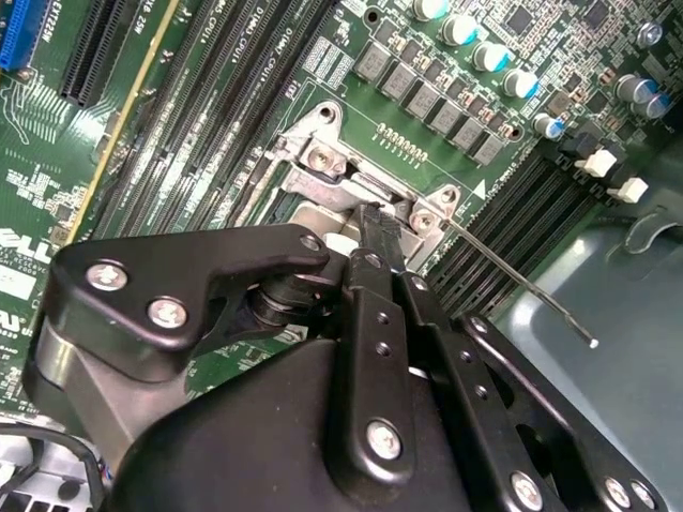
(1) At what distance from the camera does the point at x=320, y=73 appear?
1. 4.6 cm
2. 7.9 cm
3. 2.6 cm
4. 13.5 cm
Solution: 4. 13.5 cm
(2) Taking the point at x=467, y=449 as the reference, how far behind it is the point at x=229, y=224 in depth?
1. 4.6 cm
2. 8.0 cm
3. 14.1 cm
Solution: 2. 8.0 cm
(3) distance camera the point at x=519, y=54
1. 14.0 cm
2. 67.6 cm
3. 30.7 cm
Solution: 1. 14.0 cm
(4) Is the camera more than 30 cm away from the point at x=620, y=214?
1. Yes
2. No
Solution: 2. No
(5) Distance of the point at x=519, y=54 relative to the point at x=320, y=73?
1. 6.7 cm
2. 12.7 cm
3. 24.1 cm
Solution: 1. 6.7 cm
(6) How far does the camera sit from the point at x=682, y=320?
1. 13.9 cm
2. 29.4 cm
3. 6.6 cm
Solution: 1. 13.9 cm
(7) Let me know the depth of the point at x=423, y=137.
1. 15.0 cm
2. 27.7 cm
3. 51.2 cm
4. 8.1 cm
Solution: 1. 15.0 cm
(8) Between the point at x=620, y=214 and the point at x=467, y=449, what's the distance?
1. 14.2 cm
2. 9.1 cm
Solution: 1. 14.2 cm
